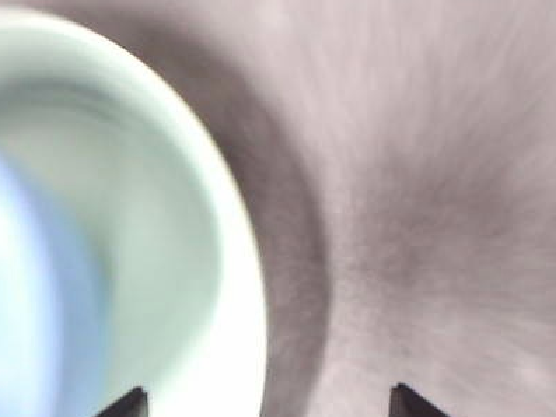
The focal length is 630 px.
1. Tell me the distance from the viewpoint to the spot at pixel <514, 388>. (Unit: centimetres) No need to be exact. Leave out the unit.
16
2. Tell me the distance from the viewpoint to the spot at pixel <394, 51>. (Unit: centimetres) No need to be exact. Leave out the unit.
18
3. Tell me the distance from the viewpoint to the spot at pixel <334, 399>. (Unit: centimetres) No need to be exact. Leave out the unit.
18
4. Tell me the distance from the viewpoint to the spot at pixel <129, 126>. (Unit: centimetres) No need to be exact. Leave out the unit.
21
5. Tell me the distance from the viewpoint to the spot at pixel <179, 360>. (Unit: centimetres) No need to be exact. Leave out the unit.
19
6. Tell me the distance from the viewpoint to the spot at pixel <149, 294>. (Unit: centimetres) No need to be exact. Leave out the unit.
19
